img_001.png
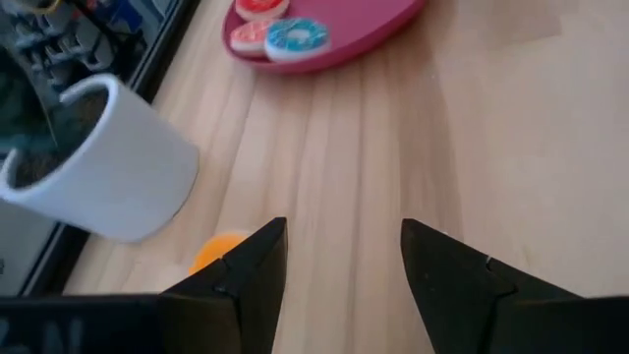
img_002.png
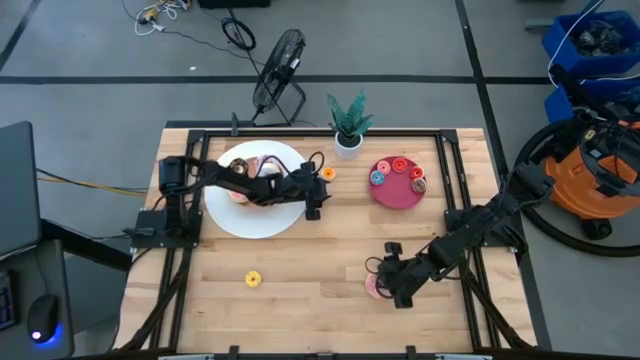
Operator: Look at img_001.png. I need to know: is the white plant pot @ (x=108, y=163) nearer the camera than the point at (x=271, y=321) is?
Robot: No.
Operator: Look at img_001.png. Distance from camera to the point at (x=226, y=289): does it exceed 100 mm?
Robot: No.
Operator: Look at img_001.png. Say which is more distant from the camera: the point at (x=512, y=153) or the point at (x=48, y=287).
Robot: The point at (x=48, y=287).
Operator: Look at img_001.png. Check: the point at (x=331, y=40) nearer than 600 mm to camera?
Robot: Yes.
